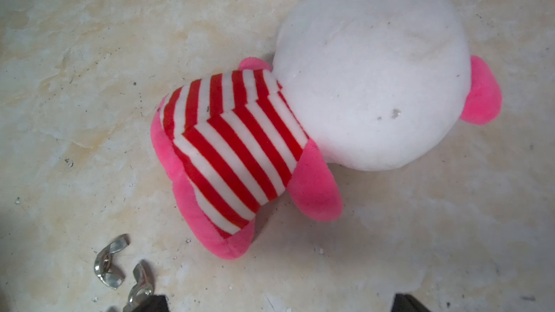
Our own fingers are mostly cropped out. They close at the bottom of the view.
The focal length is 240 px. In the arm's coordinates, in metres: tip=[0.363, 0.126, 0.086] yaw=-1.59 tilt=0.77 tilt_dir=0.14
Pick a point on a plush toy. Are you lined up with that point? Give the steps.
Plush toy: pixel (291, 111)
Spot straight below the gripper: (288, 285)
Offset right in the picture ≈ 0.009 m
Offset up in the picture ≈ 0.087 m
Picture right, in the arm's axes = (cos(yaw), sin(yaw)) = (cos(-1.59), sin(-1.59)) = (-0.019, -1.000)
Picture up, in the arm's axes = (-sin(yaw), cos(yaw)) = (1.000, -0.019)
Move = offset right × picture right + offset up × picture up = 0.009 × (-0.019, -1.000) + 0.087 × (1.000, -0.019) = (0.087, -0.011) m
Target = tip + move = (0.363, 0.126) + (0.087, -0.011) = (0.450, 0.115) m
Distance to move = √(0.087² + (-0.011)²) = 0.088 m
Lined up (within 0.02 m)? 0.088 ≥ 0.02, so no
